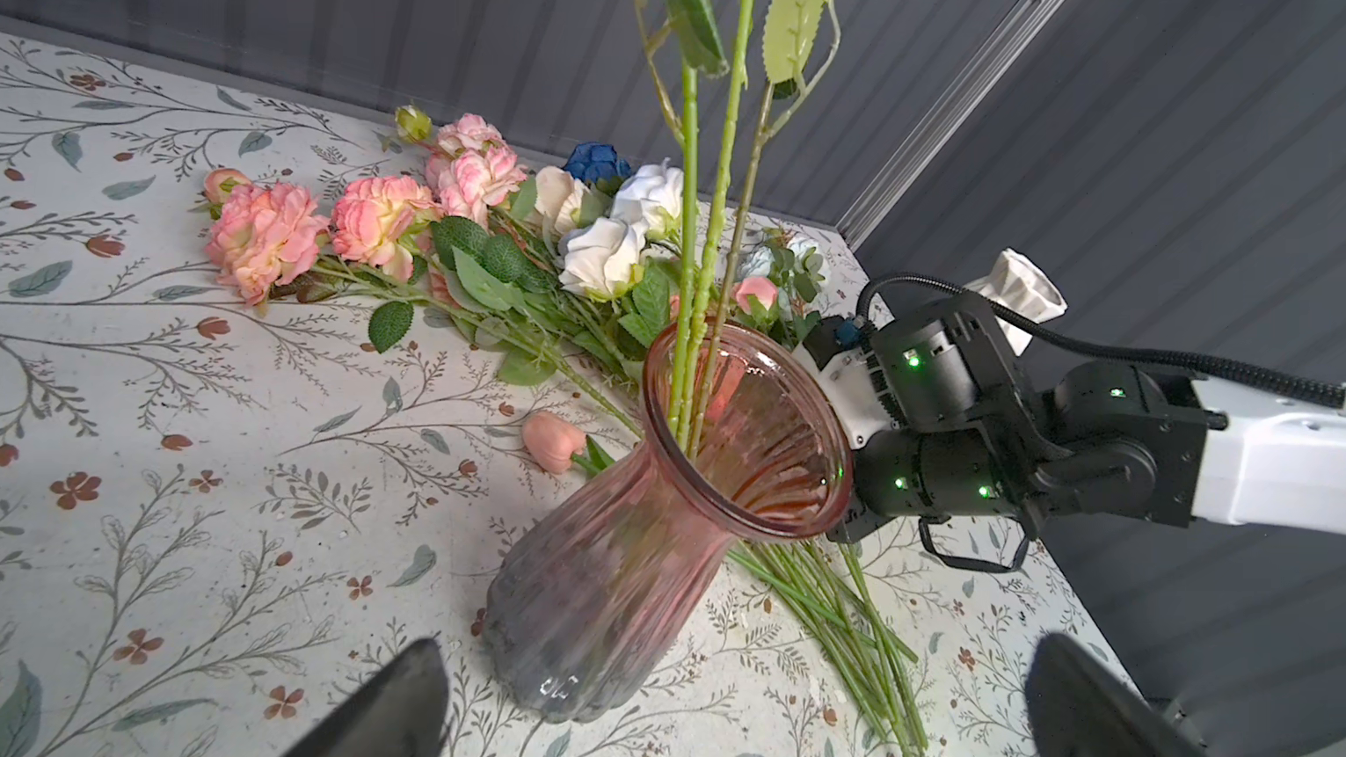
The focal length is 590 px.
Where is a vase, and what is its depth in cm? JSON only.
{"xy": [599, 585], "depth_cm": 26.1}
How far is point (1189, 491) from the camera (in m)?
0.298
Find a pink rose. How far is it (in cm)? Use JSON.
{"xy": [265, 248], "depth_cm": 34.6}
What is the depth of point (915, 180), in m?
0.956
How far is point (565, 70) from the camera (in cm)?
62.7
